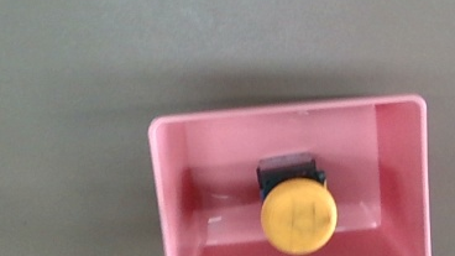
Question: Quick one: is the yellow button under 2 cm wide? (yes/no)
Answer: No.

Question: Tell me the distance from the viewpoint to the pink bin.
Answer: It's about 32.1 cm away.

